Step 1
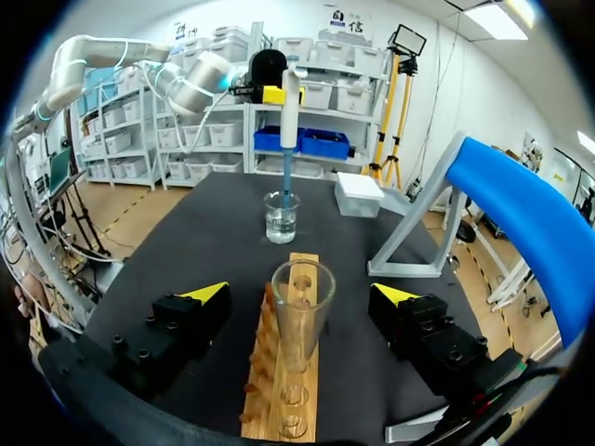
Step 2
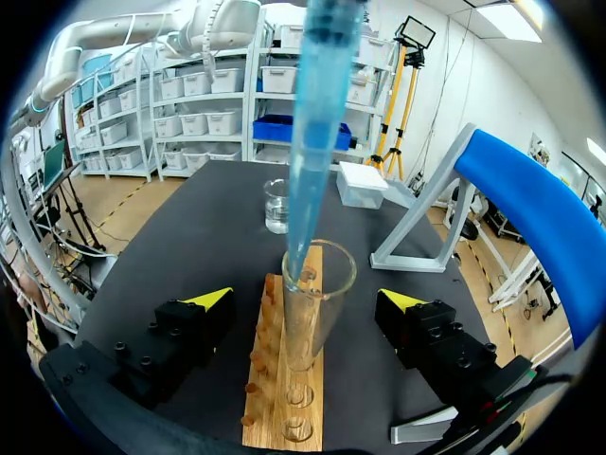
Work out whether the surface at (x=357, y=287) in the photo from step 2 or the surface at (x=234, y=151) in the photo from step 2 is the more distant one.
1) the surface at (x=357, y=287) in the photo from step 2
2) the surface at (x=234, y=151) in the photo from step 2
2
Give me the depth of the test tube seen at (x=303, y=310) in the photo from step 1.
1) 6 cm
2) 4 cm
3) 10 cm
1
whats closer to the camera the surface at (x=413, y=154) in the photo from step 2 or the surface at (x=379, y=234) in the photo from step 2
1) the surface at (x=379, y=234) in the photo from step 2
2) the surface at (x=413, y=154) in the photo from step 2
1
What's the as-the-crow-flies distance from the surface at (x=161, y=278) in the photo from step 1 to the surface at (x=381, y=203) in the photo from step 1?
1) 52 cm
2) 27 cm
1
